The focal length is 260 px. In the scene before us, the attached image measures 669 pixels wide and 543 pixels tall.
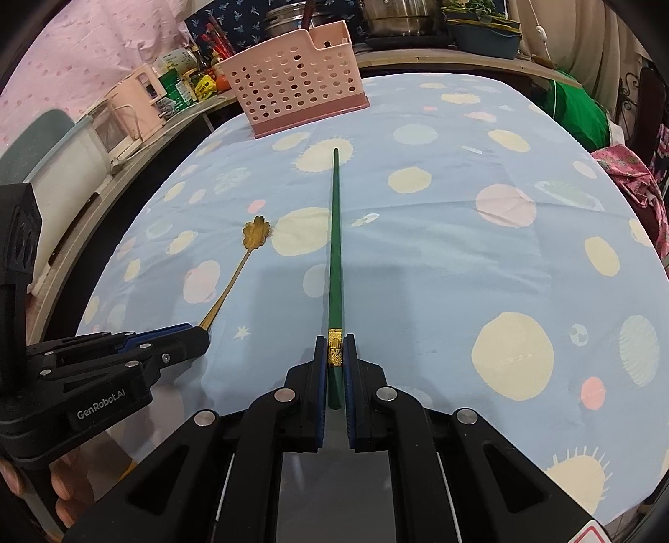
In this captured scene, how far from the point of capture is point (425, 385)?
0.363 feet

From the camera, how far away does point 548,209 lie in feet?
0.460

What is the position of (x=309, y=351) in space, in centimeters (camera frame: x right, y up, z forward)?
(-1.5, -3.9, 13.7)

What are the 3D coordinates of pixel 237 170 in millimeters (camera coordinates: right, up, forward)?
(-128, 143, 297)

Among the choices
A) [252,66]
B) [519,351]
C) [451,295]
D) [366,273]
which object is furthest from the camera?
[252,66]

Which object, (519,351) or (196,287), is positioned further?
(196,287)

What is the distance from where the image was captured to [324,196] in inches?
8.25

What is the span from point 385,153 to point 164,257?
252 mm

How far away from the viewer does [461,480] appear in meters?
0.046

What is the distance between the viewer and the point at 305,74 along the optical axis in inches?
10.71

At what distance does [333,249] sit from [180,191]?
1.009 ft

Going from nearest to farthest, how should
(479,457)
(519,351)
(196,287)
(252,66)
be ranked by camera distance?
(479,457) < (519,351) < (196,287) < (252,66)

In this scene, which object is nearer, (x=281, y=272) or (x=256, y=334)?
(x=256, y=334)

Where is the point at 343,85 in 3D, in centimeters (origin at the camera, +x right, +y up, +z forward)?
(1.0, 27.4, 28.8)

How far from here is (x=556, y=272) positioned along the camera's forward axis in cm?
11.6

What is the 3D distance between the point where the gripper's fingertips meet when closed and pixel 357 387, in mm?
49

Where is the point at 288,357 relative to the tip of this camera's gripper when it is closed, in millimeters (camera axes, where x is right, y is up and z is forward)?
(-28, -6, 9)

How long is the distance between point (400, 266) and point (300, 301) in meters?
0.064

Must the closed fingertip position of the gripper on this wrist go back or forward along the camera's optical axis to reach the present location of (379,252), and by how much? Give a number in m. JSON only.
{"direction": "forward", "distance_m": 0.032}

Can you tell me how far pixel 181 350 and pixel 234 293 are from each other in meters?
0.059

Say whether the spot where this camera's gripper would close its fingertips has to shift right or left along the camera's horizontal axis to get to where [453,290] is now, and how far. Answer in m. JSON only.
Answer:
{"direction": "right", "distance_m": 0.064}

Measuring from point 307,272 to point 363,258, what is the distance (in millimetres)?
38

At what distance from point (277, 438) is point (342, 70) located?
39.1 cm

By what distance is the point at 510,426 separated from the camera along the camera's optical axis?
0.282ft

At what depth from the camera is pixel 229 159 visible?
33.2 centimetres

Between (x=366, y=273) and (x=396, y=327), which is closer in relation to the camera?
(x=396, y=327)

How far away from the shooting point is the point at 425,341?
0.123 meters
